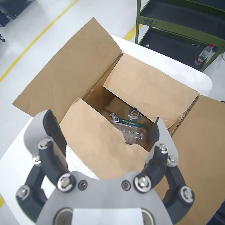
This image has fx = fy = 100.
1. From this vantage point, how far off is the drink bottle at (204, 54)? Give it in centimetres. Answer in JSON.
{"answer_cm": 85.4}
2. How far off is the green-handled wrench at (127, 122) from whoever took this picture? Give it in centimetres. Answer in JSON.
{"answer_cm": 40.0}
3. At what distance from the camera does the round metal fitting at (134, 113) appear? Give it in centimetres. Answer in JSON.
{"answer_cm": 41.1}
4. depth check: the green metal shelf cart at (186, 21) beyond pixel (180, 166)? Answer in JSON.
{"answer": true}
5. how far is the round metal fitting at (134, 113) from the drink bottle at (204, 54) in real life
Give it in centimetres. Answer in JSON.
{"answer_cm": 96.5}
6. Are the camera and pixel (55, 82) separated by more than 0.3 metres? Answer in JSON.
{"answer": false}
